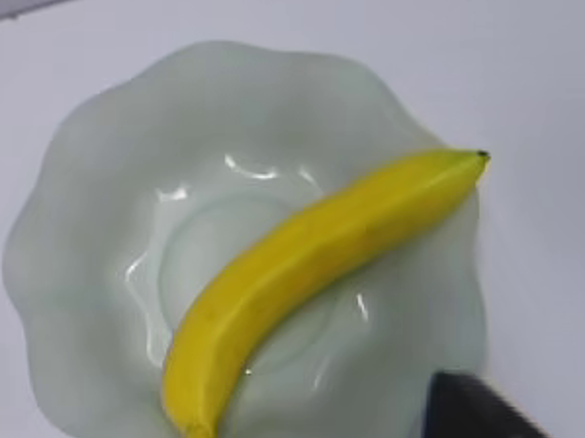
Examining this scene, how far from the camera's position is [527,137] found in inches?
20.43

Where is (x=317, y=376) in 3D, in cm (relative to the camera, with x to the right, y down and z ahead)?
(1.2, 7.7, 47.9)

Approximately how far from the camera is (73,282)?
470 mm

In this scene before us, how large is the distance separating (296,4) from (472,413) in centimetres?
45.9

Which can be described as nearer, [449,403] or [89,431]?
[449,403]

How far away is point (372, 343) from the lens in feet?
1.556

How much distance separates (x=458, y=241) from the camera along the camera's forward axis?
1.519 feet

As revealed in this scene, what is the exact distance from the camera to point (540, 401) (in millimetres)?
481

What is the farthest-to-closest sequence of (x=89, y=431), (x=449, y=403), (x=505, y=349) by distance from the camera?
(x=505, y=349), (x=89, y=431), (x=449, y=403)

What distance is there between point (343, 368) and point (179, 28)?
21.2cm

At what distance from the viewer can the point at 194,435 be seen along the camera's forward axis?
1.442 feet

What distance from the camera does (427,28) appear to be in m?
0.538

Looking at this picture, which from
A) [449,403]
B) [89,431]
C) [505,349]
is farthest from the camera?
[505,349]

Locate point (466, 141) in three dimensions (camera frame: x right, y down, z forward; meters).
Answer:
(0.090, -0.041, 0.519)

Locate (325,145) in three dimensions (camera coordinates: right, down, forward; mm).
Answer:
(17, -37, 489)

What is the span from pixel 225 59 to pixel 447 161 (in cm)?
11.8

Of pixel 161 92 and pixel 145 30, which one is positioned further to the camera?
pixel 145 30

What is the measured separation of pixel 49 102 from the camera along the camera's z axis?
20.84 inches

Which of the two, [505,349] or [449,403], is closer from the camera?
[449,403]

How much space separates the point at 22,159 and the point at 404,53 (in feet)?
0.715

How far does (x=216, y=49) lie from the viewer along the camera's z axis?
475 millimetres

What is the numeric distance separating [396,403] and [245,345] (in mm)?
73
